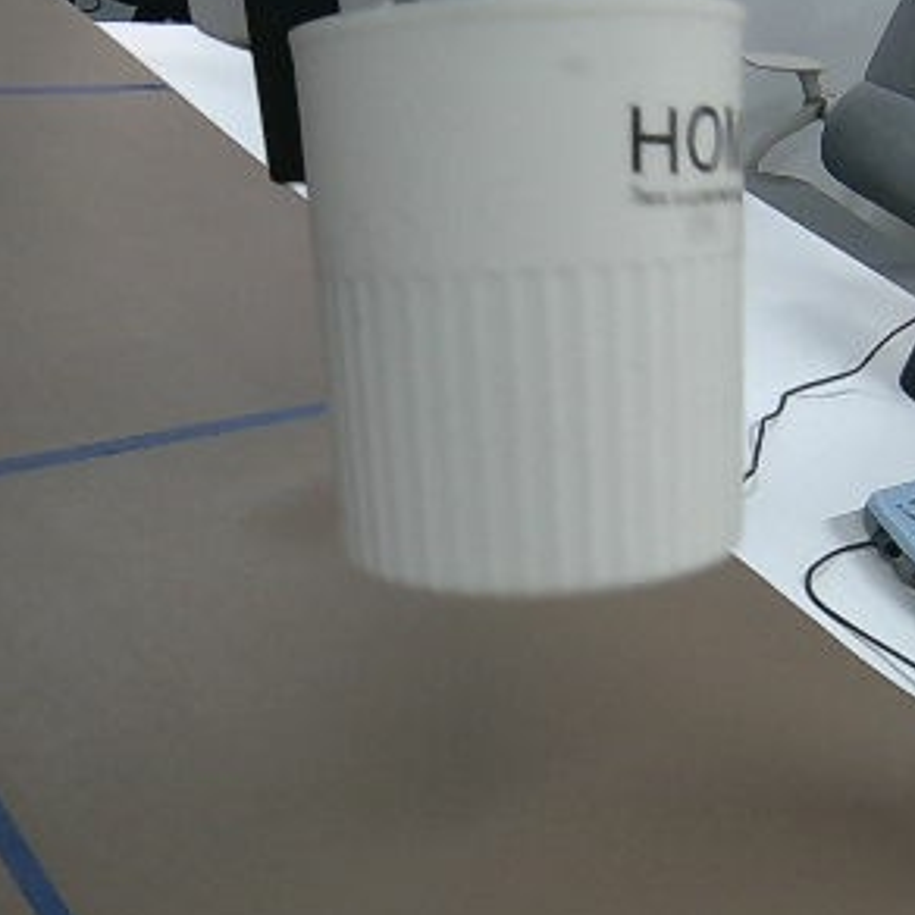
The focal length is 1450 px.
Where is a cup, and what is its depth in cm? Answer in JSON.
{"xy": [524, 170], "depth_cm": 26.0}
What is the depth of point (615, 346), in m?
0.27
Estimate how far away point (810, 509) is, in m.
1.02
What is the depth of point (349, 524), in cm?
30.4
